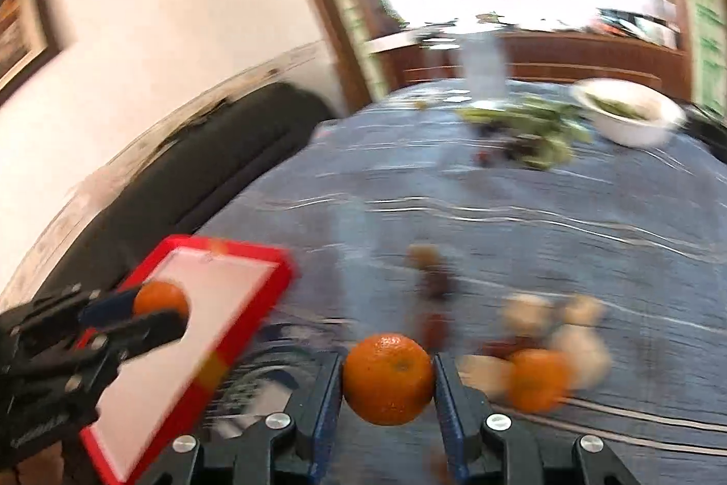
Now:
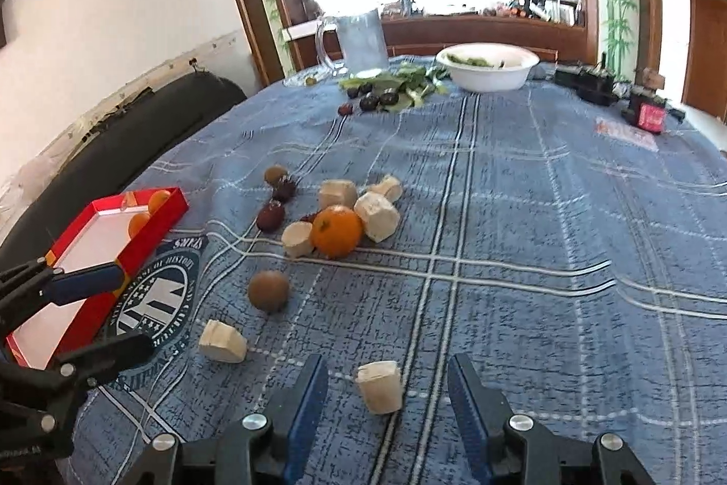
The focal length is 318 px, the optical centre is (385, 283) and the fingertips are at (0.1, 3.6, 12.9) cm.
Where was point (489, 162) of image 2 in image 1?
[668, 266]
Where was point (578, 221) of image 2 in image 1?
out of view
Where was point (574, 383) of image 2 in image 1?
out of view
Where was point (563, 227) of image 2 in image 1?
out of view
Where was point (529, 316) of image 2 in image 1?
out of view
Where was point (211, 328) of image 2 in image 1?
out of view
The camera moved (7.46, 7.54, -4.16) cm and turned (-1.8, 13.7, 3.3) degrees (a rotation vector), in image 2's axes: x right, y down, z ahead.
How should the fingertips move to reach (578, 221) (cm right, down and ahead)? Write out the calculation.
Same point in image 1: out of view, so can't triangulate
Estimated depth ~ 19.2 cm
Right of the camera ~ 13.7 cm
Down from the camera ~ -4.4 cm
From the fingertips = (right, down, depth) - fingertips = (13.7, -4.4, 19.2) - (0.1, 3.6, 12.9) = (13.6, -8.0, 6.3) cm
Between the fingers? no
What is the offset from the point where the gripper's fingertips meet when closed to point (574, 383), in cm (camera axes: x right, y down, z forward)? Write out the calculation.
Same point in image 1: out of view, so can't triangulate
Estimated depth ~ 12.5 cm
Right of the camera ~ 8.9 cm
Down from the camera ~ 4.7 cm
From the fingertips = (right, down, depth) - fingertips = (8.9, 4.7, 12.5) - (0.1, 3.6, 12.9) = (8.8, 1.1, -0.4) cm
Between the fingers? no
